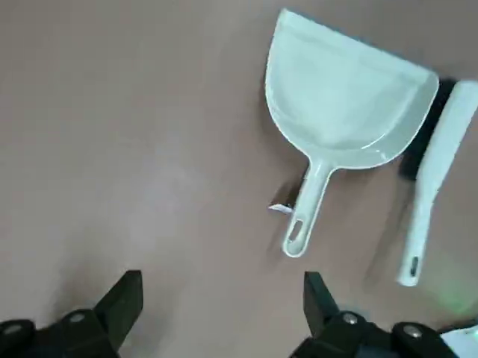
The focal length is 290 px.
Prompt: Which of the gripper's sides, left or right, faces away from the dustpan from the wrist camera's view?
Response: Left

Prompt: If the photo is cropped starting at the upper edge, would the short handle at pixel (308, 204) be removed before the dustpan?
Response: No

